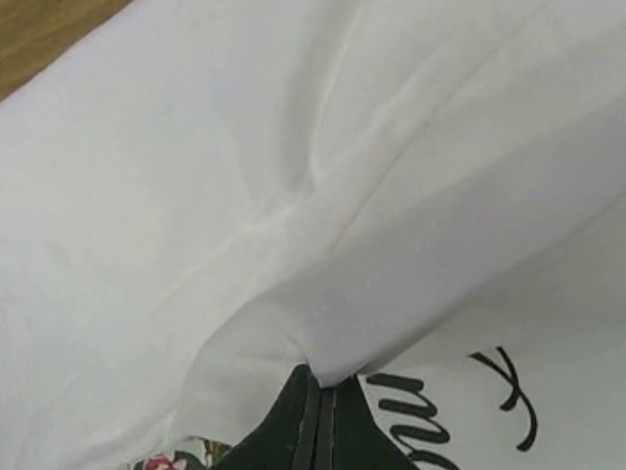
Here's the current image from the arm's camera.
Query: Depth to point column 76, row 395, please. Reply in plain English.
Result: Point column 76, row 395 sits 0.250 m from the camera.
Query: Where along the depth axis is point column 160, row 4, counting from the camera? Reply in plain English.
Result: Point column 160, row 4 has a depth from the camera of 0.206 m.
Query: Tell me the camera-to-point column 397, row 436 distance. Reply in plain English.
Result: The distance from the camera to point column 397, row 436 is 0.202 m.
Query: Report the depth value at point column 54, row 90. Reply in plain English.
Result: The range from the camera to point column 54, row 90 is 0.225 m.
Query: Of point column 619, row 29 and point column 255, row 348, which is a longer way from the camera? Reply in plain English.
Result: Of point column 619, row 29 and point column 255, row 348, the camera is farther from point column 255, row 348.
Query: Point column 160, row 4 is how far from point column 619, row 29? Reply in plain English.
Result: Point column 160, row 4 lies at a distance from point column 619, row 29 of about 0.124 m.
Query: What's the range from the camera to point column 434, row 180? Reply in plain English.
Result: From where the picture was taken, point column 434, row 180 is about 0.173 m away.
